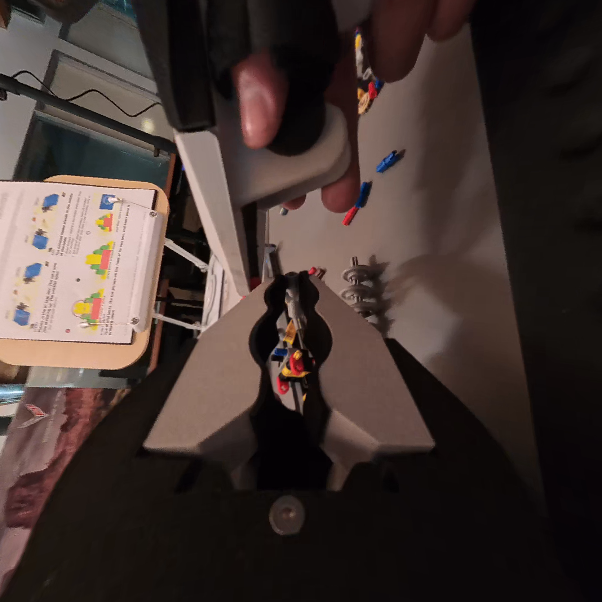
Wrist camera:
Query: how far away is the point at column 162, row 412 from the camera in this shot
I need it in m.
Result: 0.069 m.
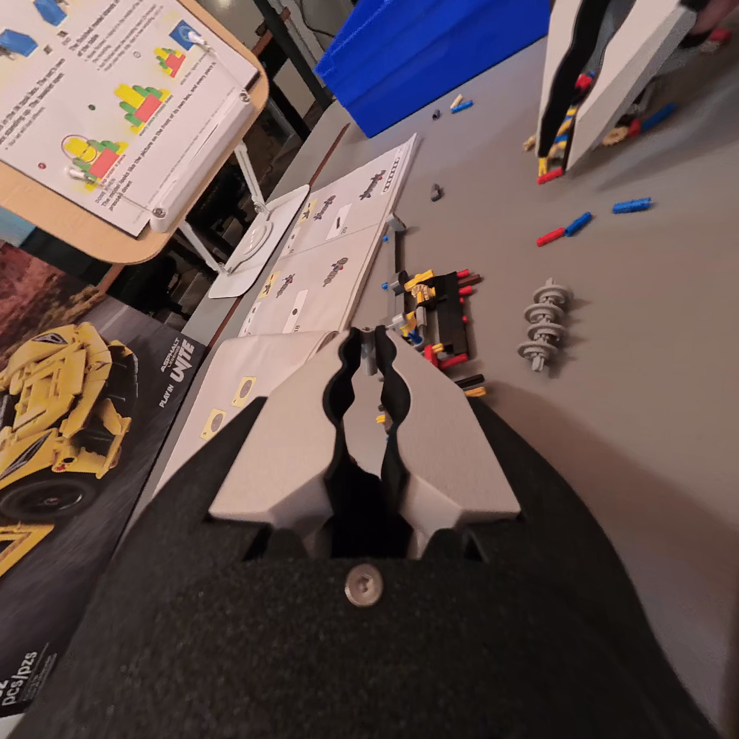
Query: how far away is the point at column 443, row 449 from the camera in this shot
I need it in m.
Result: 0.079 m.
